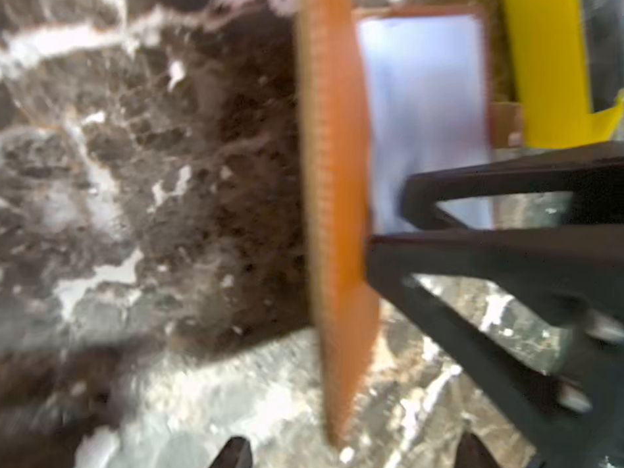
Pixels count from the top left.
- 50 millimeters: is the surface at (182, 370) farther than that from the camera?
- yes
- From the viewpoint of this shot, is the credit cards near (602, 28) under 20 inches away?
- yes
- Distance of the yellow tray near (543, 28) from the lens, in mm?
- 222 millimeters from the camera.
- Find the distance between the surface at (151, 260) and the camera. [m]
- 0.113 meters.
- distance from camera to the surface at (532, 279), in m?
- It's roughly 0.105 meters from the lens.
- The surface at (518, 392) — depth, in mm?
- About 118 millimeters from the camera.
